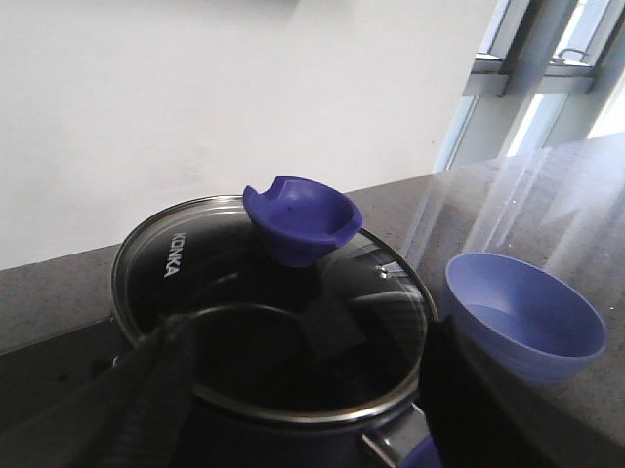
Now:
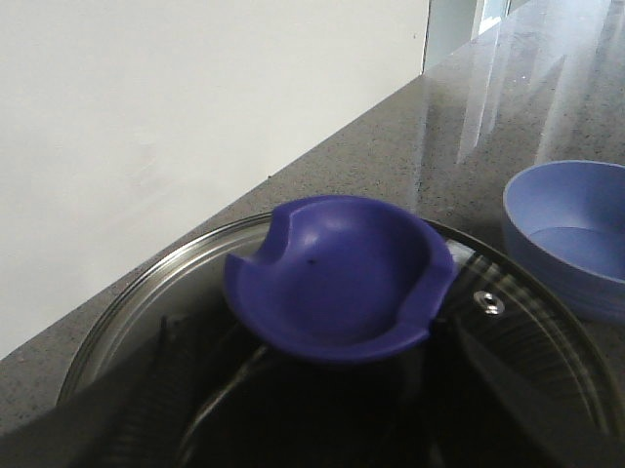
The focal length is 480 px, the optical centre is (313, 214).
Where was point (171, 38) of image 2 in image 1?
[245, 80]
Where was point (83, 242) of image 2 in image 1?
[132, 199]
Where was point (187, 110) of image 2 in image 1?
[238, 133]
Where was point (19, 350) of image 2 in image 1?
[57, 259]
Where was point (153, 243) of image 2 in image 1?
hidden
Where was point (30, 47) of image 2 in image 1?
[155, 55]
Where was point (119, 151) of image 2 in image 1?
[182, 144]
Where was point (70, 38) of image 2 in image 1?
[181, 58]
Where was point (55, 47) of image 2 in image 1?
[169, 60]
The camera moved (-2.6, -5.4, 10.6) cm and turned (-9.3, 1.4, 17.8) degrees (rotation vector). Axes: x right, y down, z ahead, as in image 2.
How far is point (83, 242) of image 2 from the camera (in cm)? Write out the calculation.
Match in image 1: (132, 199)
Lens distortion: small
With the camera's turn undone = (132, 199) rotated by (9.3, -1.4, -17.8) degrees = (109, 180)
Disparity in y = 180 - 242 = -62 px
Pixels from centre = 180 - 214 = -34 px
Depth = (focal length * move down - pixels from centre * move ahead) / disparity = (480 * (-5.4) - (-34) * 10.6) / (-62) = (-2592 - (-360.4)) / (-62) = -2231.6 / (-62) = 36.0 cm
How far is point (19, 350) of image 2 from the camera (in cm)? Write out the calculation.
Match in image 1: (57, 259)
Lens distortion: small
With the camera's turn undone = (57, 259) rotated by (9.3, -1.4, -17.8) degrees = (60, 260)
Disparity in y = 260 - 350 = -90 px
Pixels from centre = 260 - 214 = 46 px
Depth = (focal length * move down - pixels from centre * move ahead) / disparity = (480 * (-5.4) - 46 * 10.6) / (-90) = (-2592 - 487.6) / (-90) = -3079.6 / (-90) = 34.2 cm
